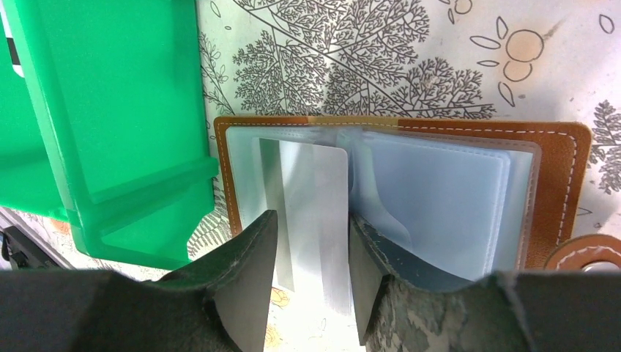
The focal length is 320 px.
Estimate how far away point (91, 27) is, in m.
0.110
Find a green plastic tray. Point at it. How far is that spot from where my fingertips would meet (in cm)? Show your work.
Where the fingertips would meet: pixel (311, 218), depth ~ 14.9 cm
Green plastic tray: pixel (108, 51), depth ~ 11.7 cm
Forward = object depth - fingertip depth = 11.7 - 14.9 = -3.2 cm
Right of the fingertips ~ -7.5 cm
Down from the fingertips ~ -6.6 cm
Total distance = sqrt(forward**2 + right**2 + down**2) = sqrt((-3.2)**2 + (-7.5)**2 + (-6.6)**2) = 10.5 cm
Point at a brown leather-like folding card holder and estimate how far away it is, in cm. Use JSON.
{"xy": [462, 186], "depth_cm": 11.7}
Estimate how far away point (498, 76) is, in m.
0.110
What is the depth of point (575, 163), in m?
0.106
